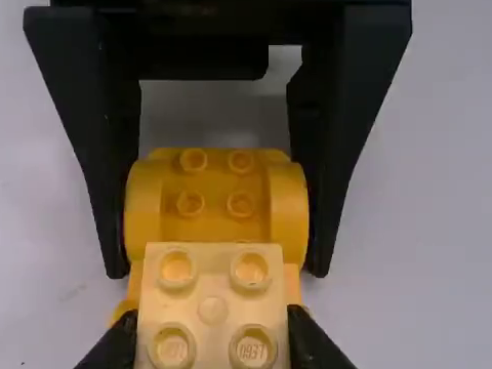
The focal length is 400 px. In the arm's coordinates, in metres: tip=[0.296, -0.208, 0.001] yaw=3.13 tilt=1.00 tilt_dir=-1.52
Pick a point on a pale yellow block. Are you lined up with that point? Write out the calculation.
Pale yellow block: pixel (212, 316)
Where the gripper would land if it went straight down: (213, 329)
Error right in the image ≈ 0.001 m
Error up in the image ≈ 0.000 m
Image right, in the arm's axes = (cos(yaw), sin(yaw)) = (cos(3.13), sin(3.13)) = (-1.000, 0.012)
Image up, in the arm's axes = (-sin(yaw), cos(yaw)) = (-0.012, -1.000)
Move = error right × image right + error up × image up = 0.001 × (-1.000, 0.012) + 0.000 × (-0.012, -1.000) = (-0.001, 0.000) m
Target = tip + move = (0.296, -0.208) + (-0.001, 0.000) = (0.295, -0.208) m
Distance to move = √((-0.001)² + 0.000²) = 0.001 m
Lined up (within 0.02 m)? 0.001 < 0.02, so yes
